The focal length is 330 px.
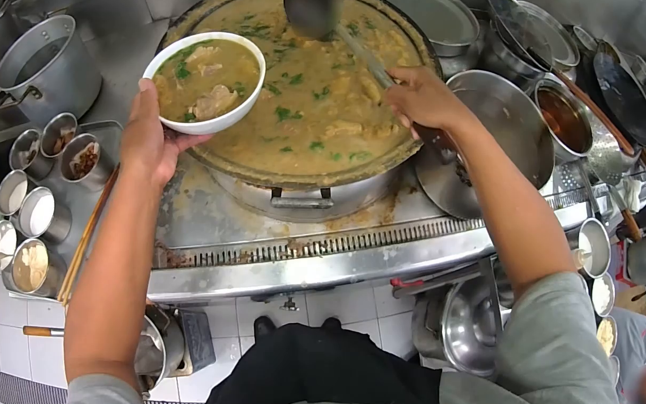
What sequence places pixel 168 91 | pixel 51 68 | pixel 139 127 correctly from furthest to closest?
pixel 51 68 > pixel 168 91 > pixel 139 127

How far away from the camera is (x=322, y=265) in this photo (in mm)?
628

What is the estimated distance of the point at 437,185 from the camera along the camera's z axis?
0.758m

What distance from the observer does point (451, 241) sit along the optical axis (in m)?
0.656

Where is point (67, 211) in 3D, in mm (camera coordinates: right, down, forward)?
(-566, 29, 564)

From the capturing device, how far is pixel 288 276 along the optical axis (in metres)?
0.613

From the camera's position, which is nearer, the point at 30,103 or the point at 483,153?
the point at 483,153

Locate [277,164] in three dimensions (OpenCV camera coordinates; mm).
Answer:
(-70, -58, 498)

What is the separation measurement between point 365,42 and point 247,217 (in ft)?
1.500

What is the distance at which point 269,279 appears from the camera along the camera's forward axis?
1.991 ft

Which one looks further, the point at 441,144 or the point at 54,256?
the point at 54,256

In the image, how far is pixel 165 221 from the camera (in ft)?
2.235

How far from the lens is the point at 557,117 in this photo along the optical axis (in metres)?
0.724

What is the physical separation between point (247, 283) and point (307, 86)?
38.2 cm

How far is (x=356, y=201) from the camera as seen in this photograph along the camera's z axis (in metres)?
0.724

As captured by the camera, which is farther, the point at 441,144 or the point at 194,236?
the point at 194,236

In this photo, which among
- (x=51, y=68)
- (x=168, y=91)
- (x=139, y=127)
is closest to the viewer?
(x=139, y=127)

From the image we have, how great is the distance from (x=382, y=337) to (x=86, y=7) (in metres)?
1.673

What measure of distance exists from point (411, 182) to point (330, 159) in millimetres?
336

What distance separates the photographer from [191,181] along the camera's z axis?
71.6 cm

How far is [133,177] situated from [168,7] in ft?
2.669

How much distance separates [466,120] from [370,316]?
1.120 metres

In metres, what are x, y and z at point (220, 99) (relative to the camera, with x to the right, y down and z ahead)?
(-0.125, -0.127, 0.375)
